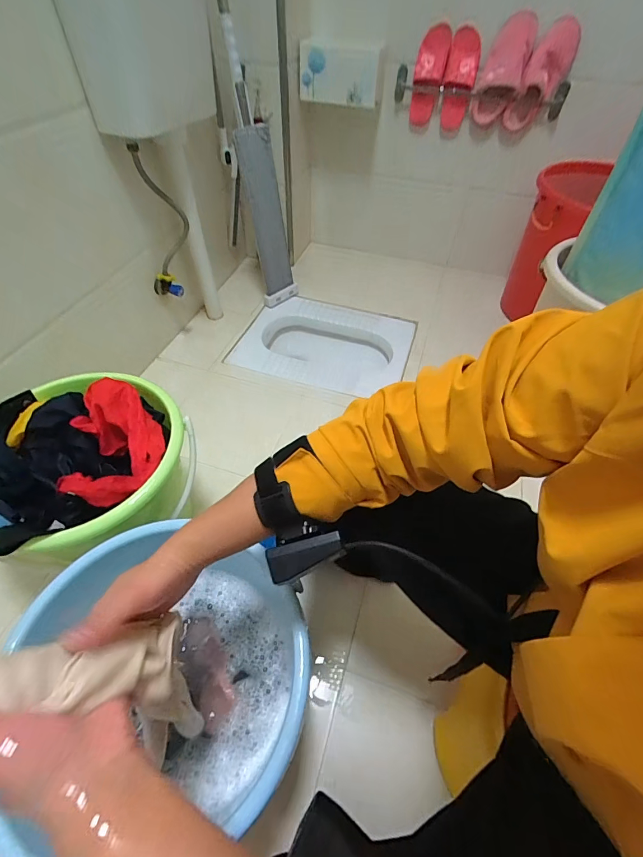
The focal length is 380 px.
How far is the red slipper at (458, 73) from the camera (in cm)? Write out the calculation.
Opposite edges: (472, 25), (447, 133)
True span across the view ~ 31.4 cm
Span in the image = sqrt((472 - 447)**2 + (133 - 25)**2) = 111 px
Depth = focal length * true span / span in the image = 380 * 31.4 / 111 = 107.5 cm
